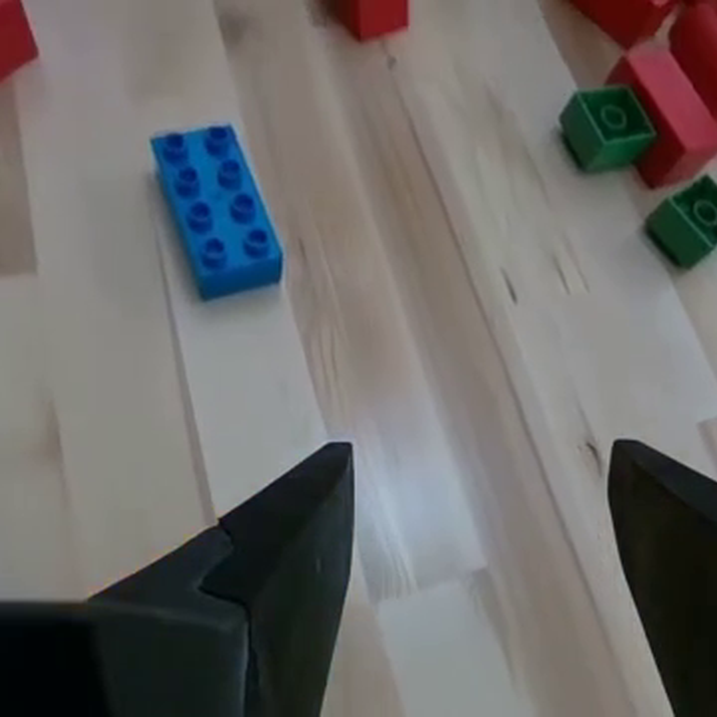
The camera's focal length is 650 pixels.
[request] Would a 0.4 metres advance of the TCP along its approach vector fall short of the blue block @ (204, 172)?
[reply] no
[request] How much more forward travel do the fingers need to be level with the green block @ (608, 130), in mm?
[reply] 227 millimetres
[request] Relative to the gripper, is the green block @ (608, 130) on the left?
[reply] no
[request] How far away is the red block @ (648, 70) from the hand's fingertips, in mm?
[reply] 277 millimetres
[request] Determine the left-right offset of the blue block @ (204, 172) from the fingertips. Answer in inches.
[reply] left 3.7 inches
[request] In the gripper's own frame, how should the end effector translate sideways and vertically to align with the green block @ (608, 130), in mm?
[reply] right 79 millimetres, up 51 millimetres
